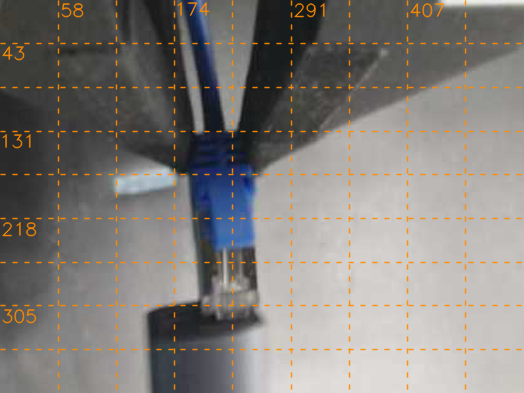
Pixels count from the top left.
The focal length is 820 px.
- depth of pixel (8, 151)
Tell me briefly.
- The z-distance from the camera to pixel (8, 151) is 219 mm.
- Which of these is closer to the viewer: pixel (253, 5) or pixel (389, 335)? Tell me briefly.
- Of pixel (253, 5) and pixel (389, 335), nearest the camera position is pixel (253, 5).
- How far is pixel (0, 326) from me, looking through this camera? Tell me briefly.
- Measured from the camera, pixel (0, 326) is 241 mm away.
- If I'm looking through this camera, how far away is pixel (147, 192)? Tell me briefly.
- Pixel (147, 192) lies at roughly 235 mm from the camera.
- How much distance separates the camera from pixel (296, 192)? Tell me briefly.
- The range from the camera to pixel (296, 192) is 248 mm.
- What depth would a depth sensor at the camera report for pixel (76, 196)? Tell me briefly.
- The estimated depth of pixel (76, 196) from the camera is 231 mm.
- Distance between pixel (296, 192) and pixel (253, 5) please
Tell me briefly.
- The actual distance between pixel (296, 192) and pixel (253, 5) is close to 60 mm.
